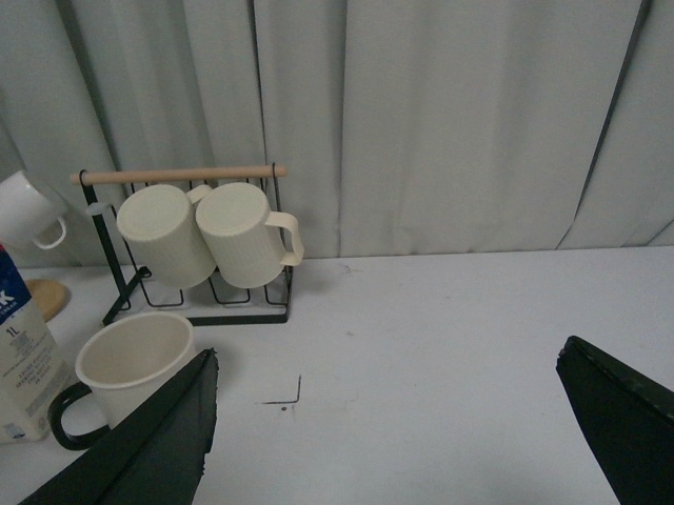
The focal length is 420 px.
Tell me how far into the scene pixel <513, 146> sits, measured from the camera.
Around 539 mm
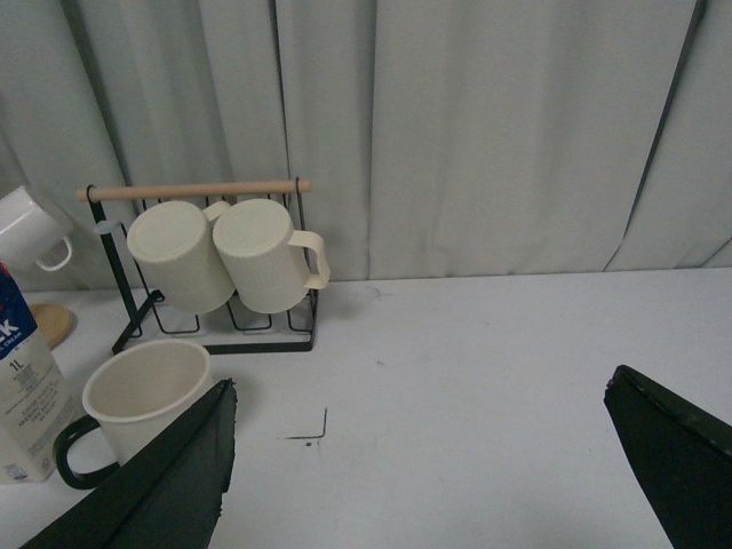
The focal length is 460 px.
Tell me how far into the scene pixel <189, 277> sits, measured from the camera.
Around 436 mm
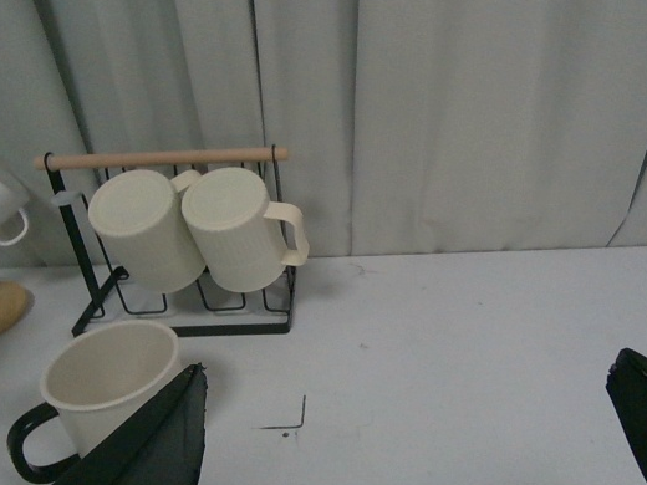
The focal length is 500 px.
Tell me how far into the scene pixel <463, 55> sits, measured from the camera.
Around 489 mm
